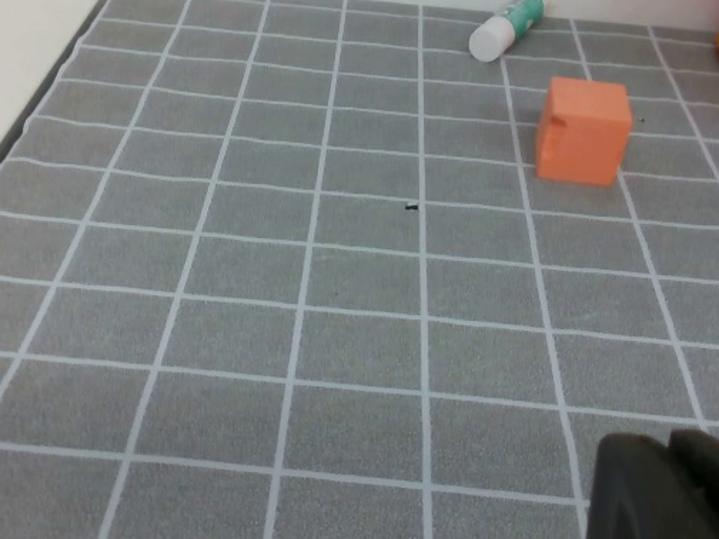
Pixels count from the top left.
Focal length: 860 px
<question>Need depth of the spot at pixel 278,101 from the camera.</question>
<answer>It's about 48.1 centimetres away.</answer>
